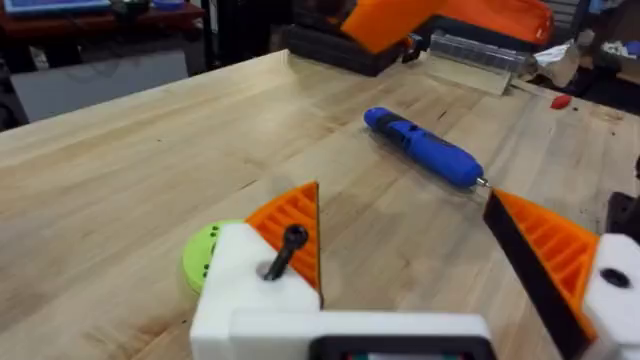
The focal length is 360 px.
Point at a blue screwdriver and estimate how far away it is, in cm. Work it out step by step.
Position in the image: (436, 154)
Endpoints: (419, 162), (435, 135)
Size in pixels = √((435 - 419)² + (162 - 135)²) = 31 px
Physical size ≈ 4.5 cm
Depth = focal length × physical size / size in pixels = 360 × 4.5 / 31 = 52.3 cm
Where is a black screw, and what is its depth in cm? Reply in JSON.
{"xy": [278, 265], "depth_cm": 15.6}
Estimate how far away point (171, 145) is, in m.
0.510
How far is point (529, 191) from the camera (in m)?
0.507
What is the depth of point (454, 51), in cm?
79.2
